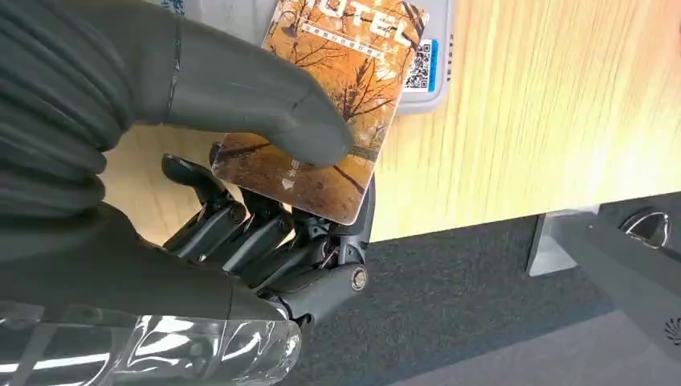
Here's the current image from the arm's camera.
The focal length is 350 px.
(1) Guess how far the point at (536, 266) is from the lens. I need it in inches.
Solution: About 55.5 inches
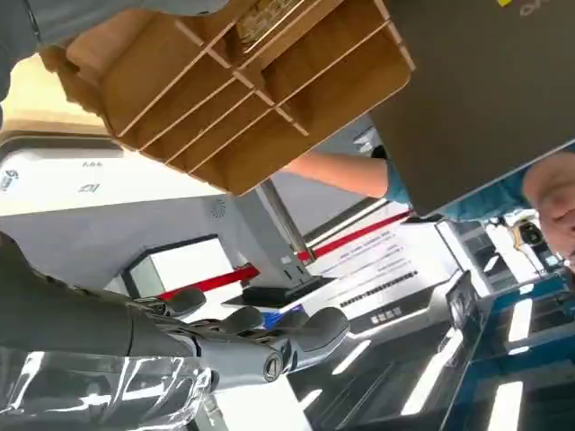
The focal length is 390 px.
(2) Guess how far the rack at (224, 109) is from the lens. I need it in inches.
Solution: About 11.9 inches
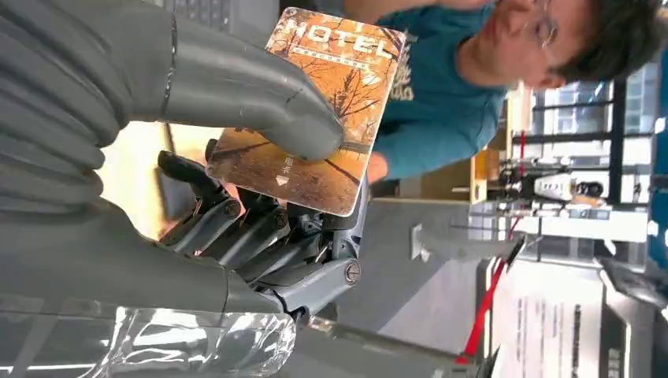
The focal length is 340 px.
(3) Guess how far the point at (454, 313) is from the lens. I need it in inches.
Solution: About 190.9 inches
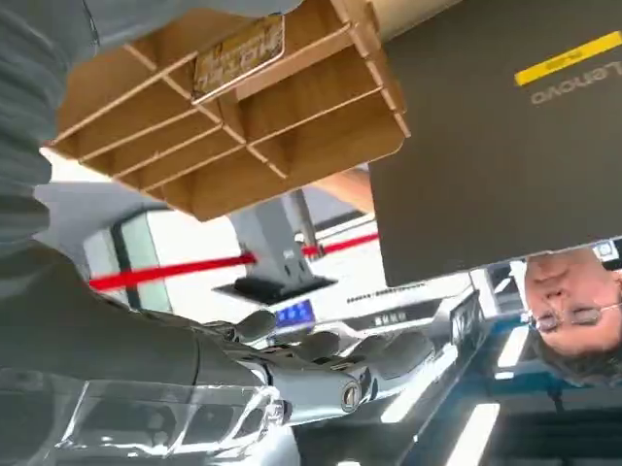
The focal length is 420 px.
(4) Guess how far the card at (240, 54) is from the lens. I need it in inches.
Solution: About 8.0 inches
